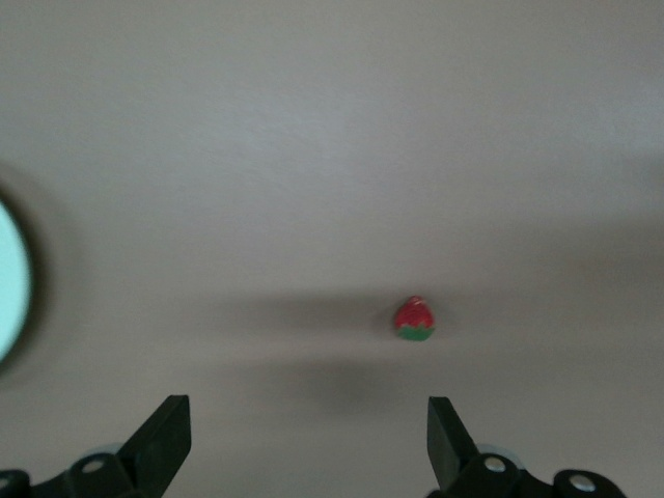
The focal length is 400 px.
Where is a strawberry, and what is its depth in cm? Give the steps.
Pixel: (415, 317)
Edge pixels: (413, 296), (413, 340)
Apparent size = 340 - 296 = 44 px
Real size ≈ 3.7 cm
Depth = focal length × real size / apparent size = 400 × 3.7 / 44 = 33.6 cm
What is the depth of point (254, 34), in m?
0.319
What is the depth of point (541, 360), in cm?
35.8
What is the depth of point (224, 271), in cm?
33.5
